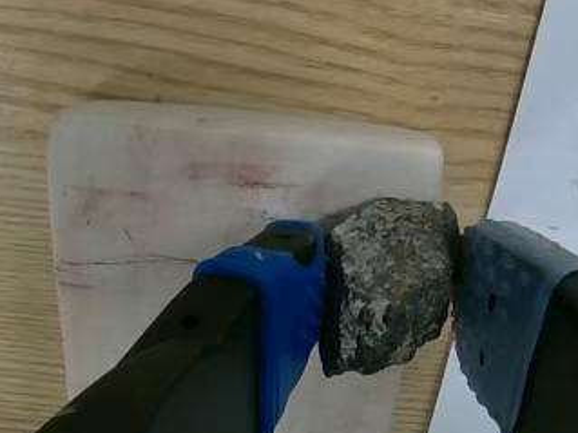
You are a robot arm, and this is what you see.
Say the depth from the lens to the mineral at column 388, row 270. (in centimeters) 12.2 centimeters, roughly.
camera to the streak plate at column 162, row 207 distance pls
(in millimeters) Estimated at 109 millimeters.
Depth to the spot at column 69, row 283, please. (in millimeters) About 116 millimeters.
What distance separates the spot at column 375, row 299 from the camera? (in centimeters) 12.1 centimeters from the camera.
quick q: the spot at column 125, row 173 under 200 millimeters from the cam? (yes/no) yes
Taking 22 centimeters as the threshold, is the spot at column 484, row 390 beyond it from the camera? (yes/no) no
